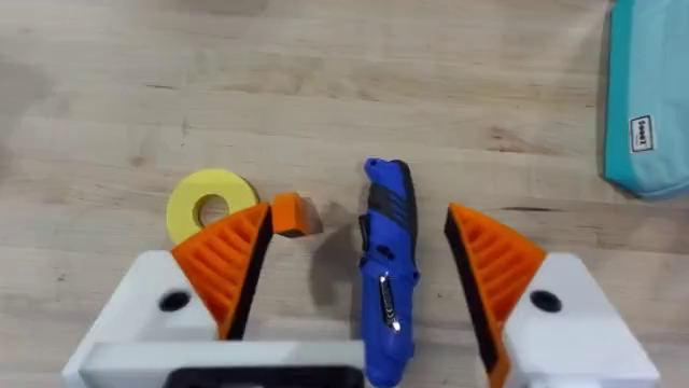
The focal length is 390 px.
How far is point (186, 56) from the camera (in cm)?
43.4
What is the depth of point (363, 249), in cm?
37.0
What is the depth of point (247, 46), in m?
0.435
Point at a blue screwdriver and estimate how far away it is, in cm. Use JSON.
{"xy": [388, 271], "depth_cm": 34.9}
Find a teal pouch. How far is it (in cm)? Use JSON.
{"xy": [646, 98], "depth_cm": 36.8}
